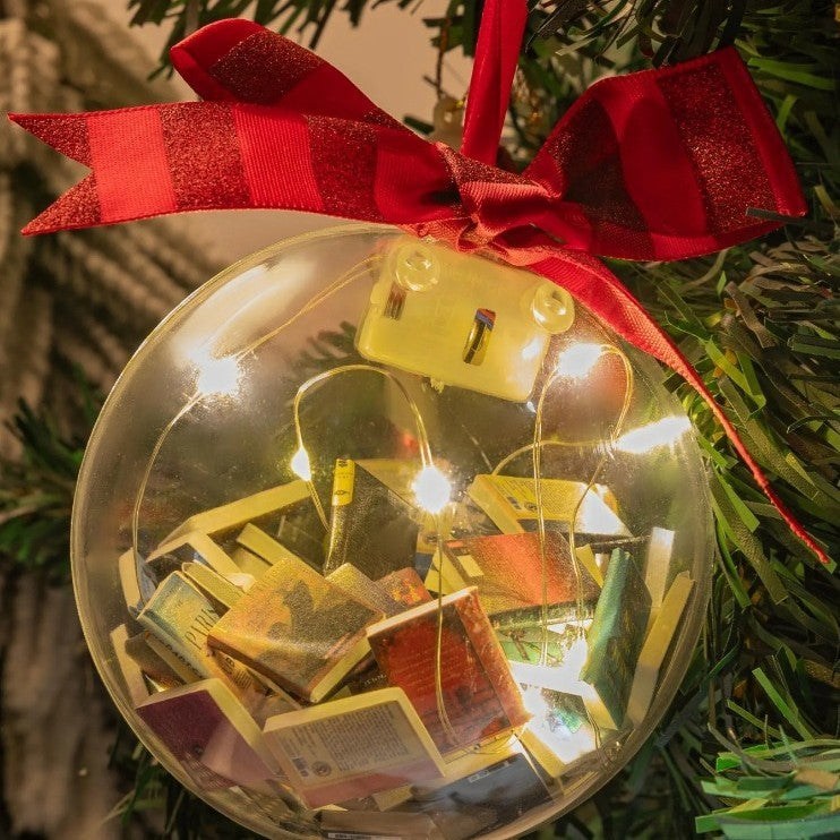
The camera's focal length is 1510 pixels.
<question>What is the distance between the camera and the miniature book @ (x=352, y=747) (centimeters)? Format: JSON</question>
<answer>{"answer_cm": 22.8}</answer>
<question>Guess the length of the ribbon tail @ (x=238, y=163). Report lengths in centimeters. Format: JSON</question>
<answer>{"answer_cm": 6.7}</answer>
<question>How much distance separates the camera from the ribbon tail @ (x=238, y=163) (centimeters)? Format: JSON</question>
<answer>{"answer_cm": 23.0}</answer>
